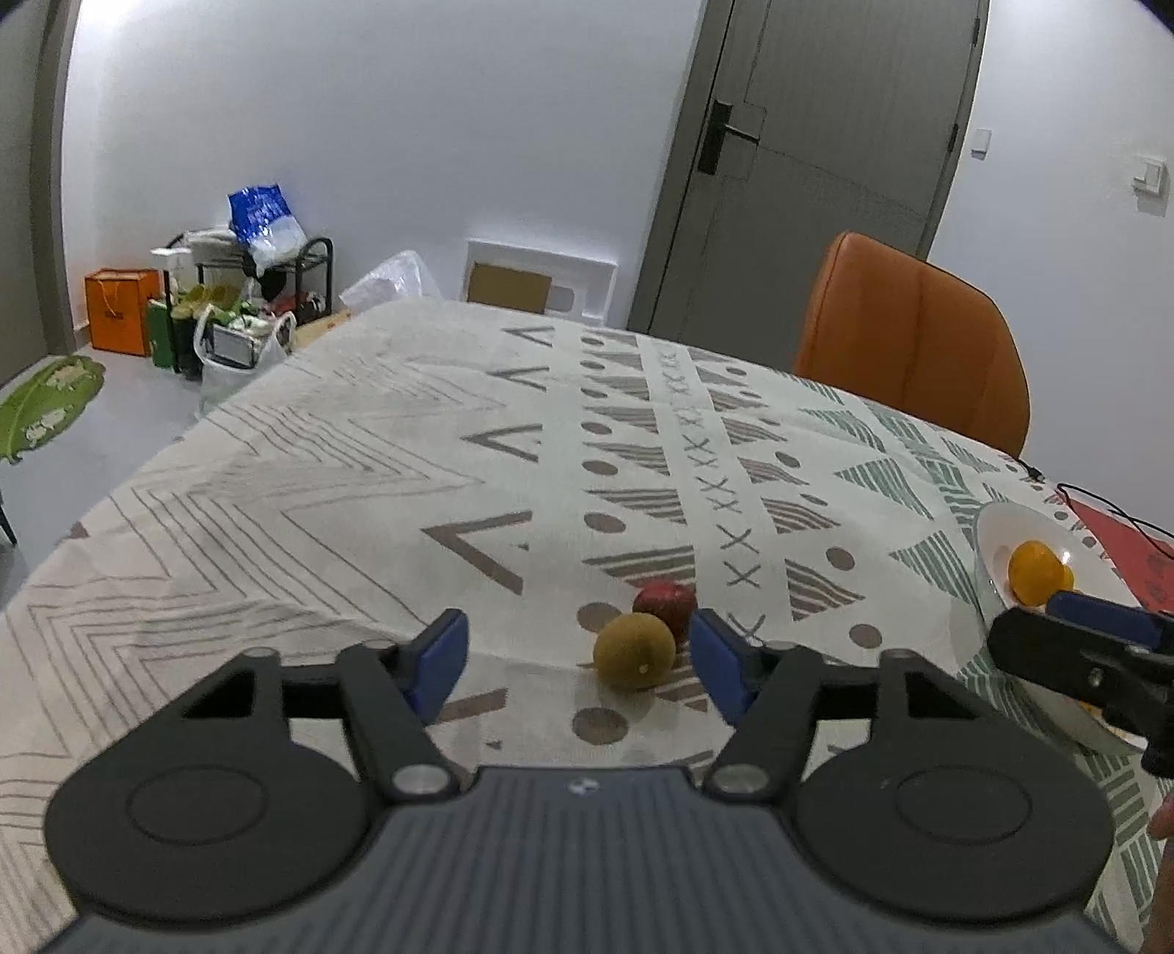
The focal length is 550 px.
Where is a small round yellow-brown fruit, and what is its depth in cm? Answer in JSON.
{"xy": [633, 654], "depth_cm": 17.2}
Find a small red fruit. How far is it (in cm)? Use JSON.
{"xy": [670, 601], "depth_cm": 19.5}
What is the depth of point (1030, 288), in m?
0.943
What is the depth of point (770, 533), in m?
0.255
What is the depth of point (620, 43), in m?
1.162
